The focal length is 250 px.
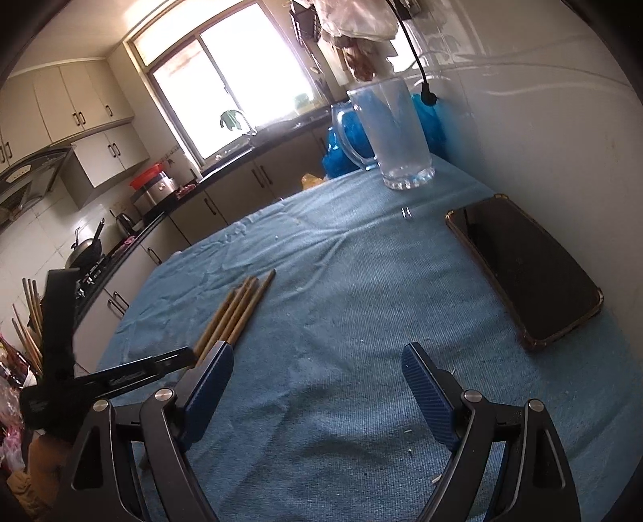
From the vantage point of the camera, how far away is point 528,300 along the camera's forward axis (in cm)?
11.6

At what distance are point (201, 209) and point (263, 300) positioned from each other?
1.433m

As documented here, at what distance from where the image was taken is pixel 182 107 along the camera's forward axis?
4.869ft

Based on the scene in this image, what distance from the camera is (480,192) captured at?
0.228 metres

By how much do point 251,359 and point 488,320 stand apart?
0.186 metres

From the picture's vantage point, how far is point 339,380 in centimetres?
15.2

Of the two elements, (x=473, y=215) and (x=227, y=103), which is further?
(x=227, y=103)

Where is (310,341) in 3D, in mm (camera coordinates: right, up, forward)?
(-5, -50, 187)

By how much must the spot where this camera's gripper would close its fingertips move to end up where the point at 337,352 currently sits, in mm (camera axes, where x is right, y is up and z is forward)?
(13, -17, 40)

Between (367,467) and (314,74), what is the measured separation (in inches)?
74.94

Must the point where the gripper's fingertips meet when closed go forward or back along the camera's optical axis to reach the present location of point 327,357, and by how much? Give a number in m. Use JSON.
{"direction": "forward", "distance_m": 0.040}

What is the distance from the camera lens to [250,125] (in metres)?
1.511

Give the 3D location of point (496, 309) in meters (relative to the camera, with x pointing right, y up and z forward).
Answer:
(0.120, -0.022, 0.134)

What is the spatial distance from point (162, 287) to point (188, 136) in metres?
1.900

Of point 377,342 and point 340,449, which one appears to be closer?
point 340,449

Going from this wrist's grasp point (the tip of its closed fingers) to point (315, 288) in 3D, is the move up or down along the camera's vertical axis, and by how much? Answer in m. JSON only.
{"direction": "up", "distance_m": 0.027}

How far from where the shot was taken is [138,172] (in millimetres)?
1662

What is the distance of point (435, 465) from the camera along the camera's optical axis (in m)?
0.087

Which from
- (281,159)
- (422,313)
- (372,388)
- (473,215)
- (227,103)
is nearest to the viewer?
(372,388)

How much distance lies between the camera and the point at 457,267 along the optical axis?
0.573 ft

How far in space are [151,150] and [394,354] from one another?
2372mm

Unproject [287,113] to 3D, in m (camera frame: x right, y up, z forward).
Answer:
(-0.227, 1.263, 1.583)

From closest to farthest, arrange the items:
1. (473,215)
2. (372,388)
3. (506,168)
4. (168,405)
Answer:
1. (168,405)
2. (372,388)
3. (473,215)
4. (506,168)

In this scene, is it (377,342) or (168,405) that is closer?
(168,405)

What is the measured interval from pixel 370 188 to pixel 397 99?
0.145 m

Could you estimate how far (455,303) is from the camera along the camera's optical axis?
0.504 feet

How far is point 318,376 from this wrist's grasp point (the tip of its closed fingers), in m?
0.045
